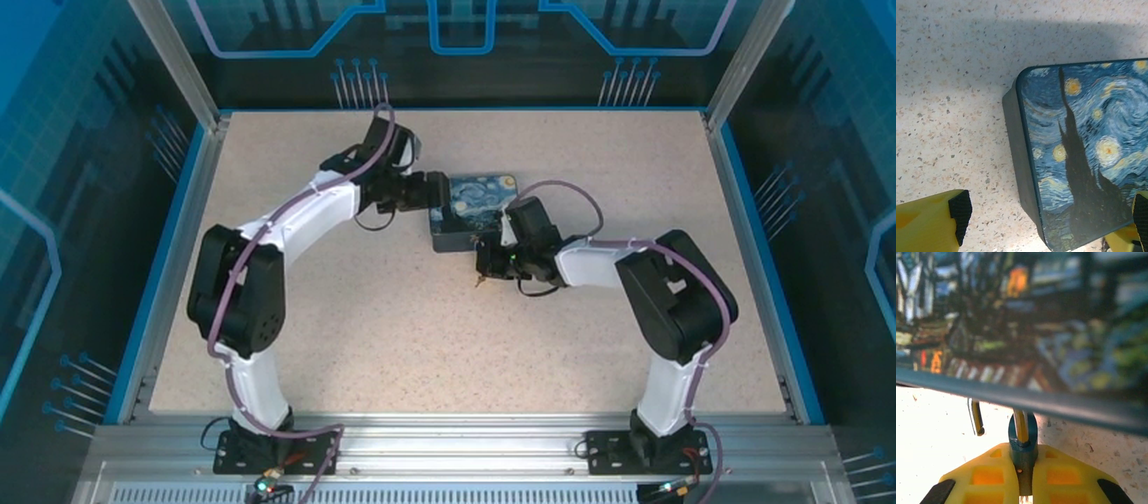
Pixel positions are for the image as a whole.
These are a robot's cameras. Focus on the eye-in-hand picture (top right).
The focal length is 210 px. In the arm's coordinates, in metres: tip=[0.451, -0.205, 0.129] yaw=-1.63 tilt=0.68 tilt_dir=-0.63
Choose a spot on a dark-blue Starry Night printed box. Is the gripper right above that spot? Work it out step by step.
Dark-blue Starry Night printed box: at (1106, 142)
Spot straight below the gripper: (1003, 170)
Gap right in the image ≈ 0.062 m
Gap up in the image ≈ 0.027 m
Image right, in the arm's axes = (cos(yaw), sin(yaw)) = (cos(-1.63), sin(-1.63)) = (-0.059, -0.998)
Image up, in the arm's axes = (-sin(yaw), cos(yaw)) = (0.998, -0.059)
Move = gap right × image right + gap up × image up = 0.062 × (-0.059, -0.998) + 0.027 × (0.998, -0.059) = (0.023, -0.063) m
Target = tip + move = (0.451, -0.205) + (0.023, -0.063) = (0.474, -0.268) m
Length of the move = √(0.023² + (-0.063)²) = 0.067 m
Lined up (within 0.02 m)? 0.067 ≥ 0.02, so no
